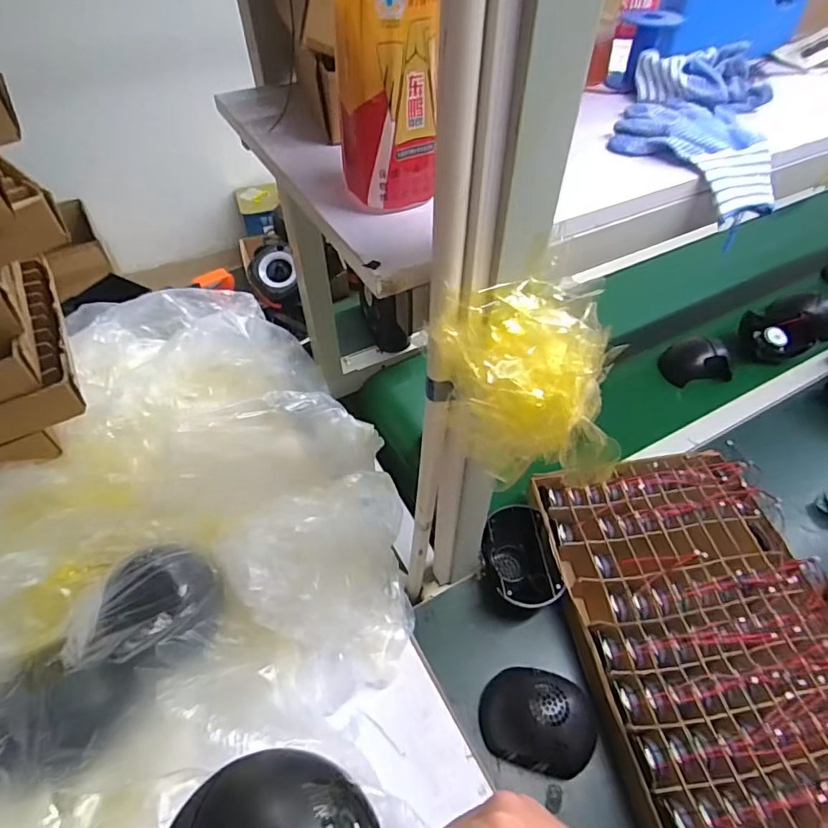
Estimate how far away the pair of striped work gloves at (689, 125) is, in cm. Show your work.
Endpoints: (725, 45), (725, 229)
True size ≈ 17.1 cm
Size in the image = 229 - 45 = 184 px
Focal length ≈ 510 px
Depth = focal length · true size / size in the image = 510 · 17.1 / 184 = 47.4 cm
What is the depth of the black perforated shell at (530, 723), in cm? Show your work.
Endpoints: (478, 723), (595, 723)
True size ≈ 13.5 cm
Size in the image = 595 - 478 = 117 px
Depth = focal length · true size / size in the image = 510 · 13.5 / 117 = 58.8 cm
